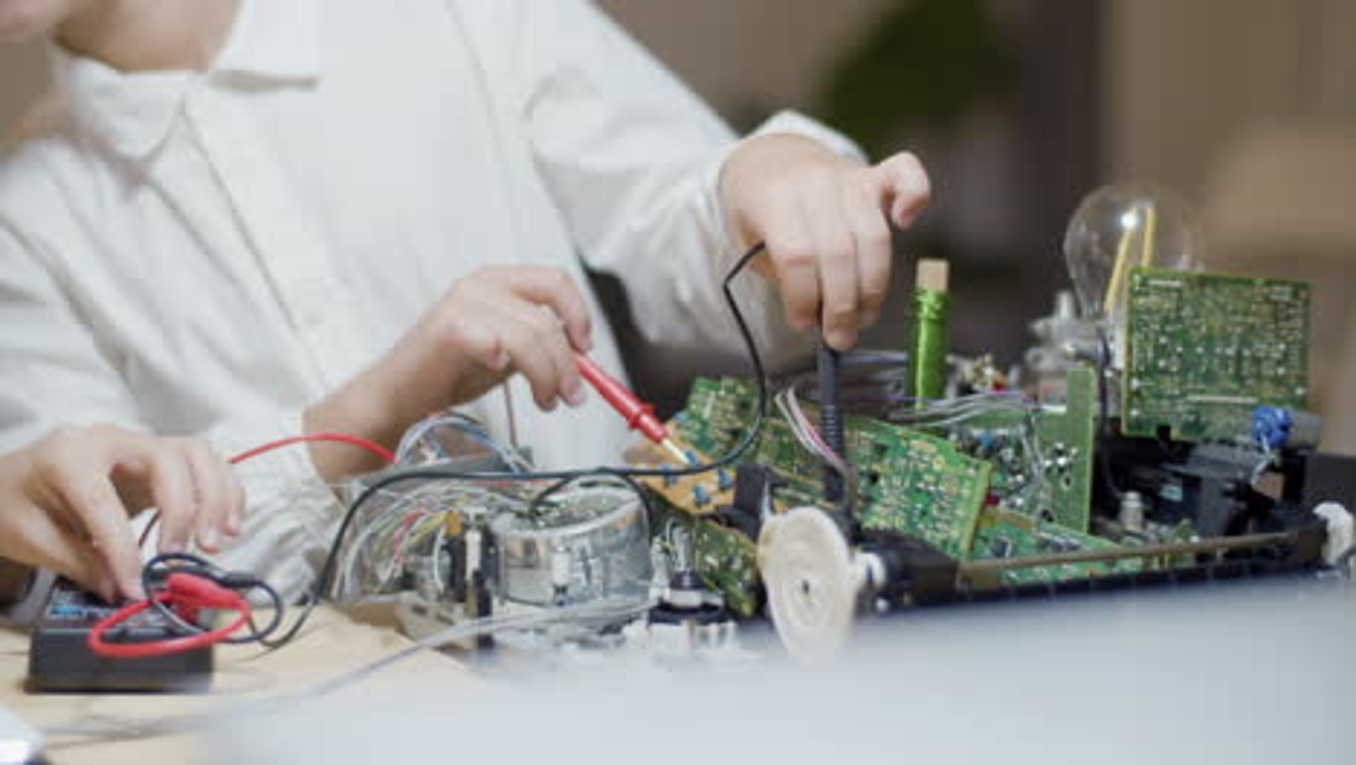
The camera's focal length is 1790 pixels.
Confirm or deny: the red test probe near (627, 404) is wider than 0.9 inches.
No.
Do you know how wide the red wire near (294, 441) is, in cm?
0.3 centimeters.
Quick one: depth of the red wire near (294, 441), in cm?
88.4 centimeters.
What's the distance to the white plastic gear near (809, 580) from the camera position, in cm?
66.3 centimeters.
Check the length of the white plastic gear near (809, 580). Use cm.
5.7 centimeters.
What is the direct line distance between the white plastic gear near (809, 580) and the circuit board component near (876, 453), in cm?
11.7 centimeters.
